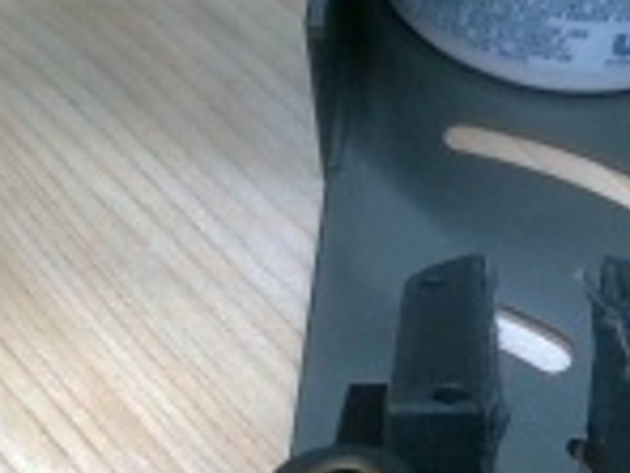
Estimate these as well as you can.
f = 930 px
**Check whether point <108, 343> lies at a greater depth than point <559, 466>.**
yep

**Tell me which of point <104, 453> and point <185, 61> sits nearer to the lens.**
point <104, 453>

**100 millimeters — is point <406, 112> closer than that to the camera?**
nope

